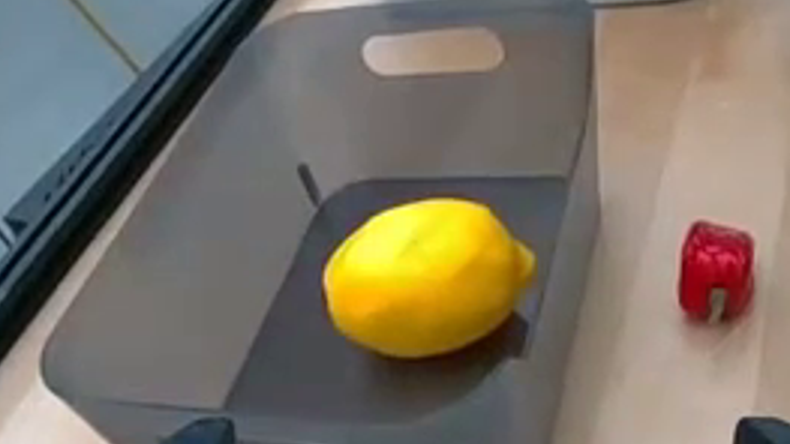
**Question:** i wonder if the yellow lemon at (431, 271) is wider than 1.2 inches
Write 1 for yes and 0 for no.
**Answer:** 1

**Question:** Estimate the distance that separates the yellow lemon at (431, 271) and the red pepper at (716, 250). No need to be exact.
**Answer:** Somewhere around 4 inches.

